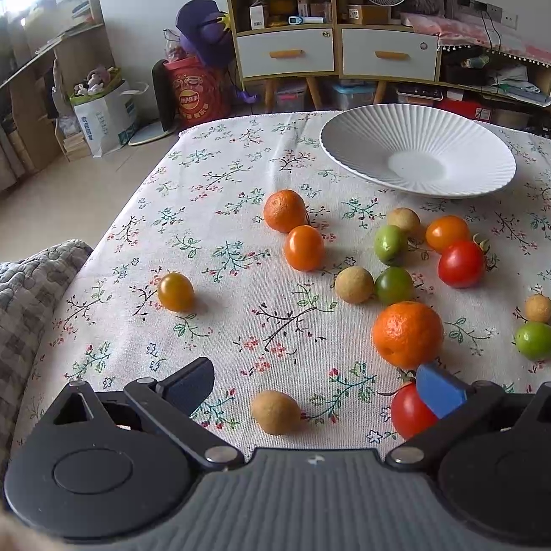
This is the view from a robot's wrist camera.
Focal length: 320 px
Guess how far the small tan fruit @ (276,412) is from the lens. Use metres.
0.158 m

Guess how far the large orange mandarin @ (408,333) is from the lens. Use metres.
0.167 m

Guess how far the red tomato @ (462,261) is from the lens. Use metres.
0.204 m

Guess how far the white ribbed plate @ (410,148) is from the lens. Use metres.
0.335 m

The small tan fruit @ (276,412) is how far from the white ribbed plate @ (410,148)? Use metres.
0.321 m

Does the small tan fruit @ (276,412) measure less than 0.01 m from side to side? True or false?
false

